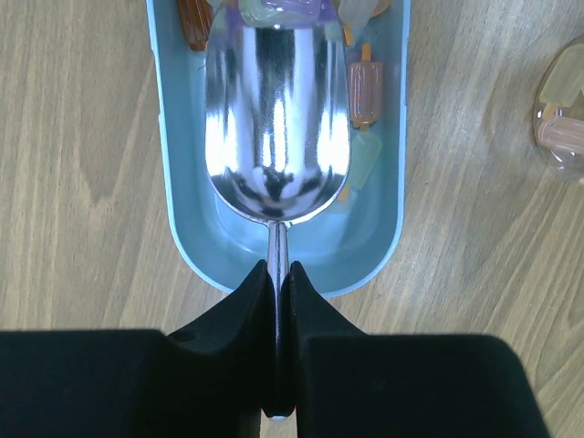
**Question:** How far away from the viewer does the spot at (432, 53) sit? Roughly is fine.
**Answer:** 18 centimetres.

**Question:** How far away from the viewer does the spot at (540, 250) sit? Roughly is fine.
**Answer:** 19 centimetres.

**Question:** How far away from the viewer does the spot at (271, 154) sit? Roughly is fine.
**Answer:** 12 centimetres.

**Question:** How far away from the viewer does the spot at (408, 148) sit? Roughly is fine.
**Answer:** 19 centimetres.

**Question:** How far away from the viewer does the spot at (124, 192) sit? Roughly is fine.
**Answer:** 20 centimetres.

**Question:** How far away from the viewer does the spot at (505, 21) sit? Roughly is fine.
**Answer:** 17 centimetres.

